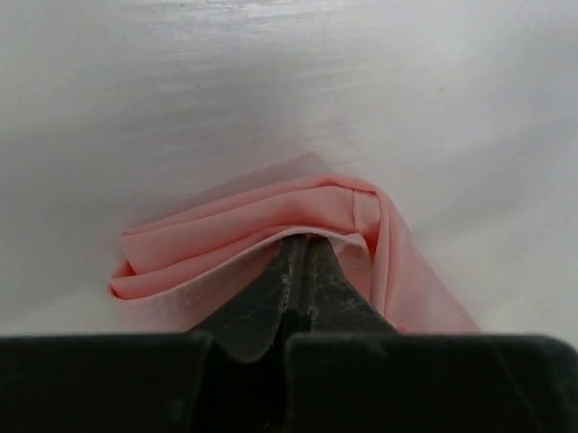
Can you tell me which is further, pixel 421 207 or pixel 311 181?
pixel 421 207

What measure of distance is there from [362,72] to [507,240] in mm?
134

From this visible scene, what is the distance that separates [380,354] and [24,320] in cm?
13.7

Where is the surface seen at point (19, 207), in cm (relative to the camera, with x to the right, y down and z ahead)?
(-6.9, -0.2, 13.0)

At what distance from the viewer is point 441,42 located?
174 millimetres

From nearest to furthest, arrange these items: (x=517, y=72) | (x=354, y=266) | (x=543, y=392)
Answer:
(x=543, y=392) → (x=354, y=266) → (x=517, y=72)

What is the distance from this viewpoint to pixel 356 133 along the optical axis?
0.566 feet

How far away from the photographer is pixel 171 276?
0.15 meters

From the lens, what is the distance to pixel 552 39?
20.3cm

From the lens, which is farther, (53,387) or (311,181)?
(311,181)

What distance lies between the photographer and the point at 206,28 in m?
0.13

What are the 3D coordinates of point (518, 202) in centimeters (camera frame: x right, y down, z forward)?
(11.5, -0.7, 23.7)

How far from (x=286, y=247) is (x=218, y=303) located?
0.155 ft

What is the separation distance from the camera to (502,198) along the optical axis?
0.23 meters

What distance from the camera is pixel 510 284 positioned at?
26.3 cm

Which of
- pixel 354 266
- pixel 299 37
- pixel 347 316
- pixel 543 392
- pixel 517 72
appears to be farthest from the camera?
pixel 517 72

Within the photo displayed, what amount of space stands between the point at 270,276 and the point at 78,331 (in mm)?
77

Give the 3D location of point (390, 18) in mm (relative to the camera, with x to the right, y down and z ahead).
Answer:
(34, -67, 160)

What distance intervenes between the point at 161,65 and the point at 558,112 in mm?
190

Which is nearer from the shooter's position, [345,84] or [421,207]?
[345,84]

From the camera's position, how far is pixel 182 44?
13.2cm

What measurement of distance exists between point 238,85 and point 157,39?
0.03 meters

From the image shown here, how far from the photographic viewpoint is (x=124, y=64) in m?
0.13
